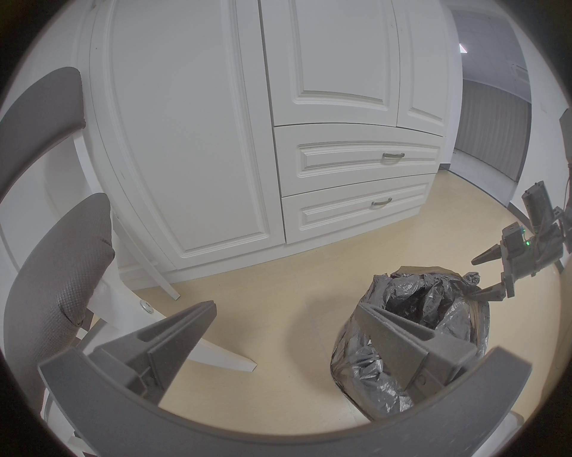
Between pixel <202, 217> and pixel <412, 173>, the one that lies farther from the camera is pixel <412, 173>.
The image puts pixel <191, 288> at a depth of 50.7 cm.
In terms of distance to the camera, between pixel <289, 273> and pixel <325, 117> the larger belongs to pixel <289, 273>.
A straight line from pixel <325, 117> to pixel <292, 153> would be 12.2 cm long.
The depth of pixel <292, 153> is 35.3 cm.
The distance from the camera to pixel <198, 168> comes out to 31.3 cm.
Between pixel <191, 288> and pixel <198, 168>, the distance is 44.2 cm.
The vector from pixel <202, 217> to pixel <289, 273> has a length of 34.0 cm.
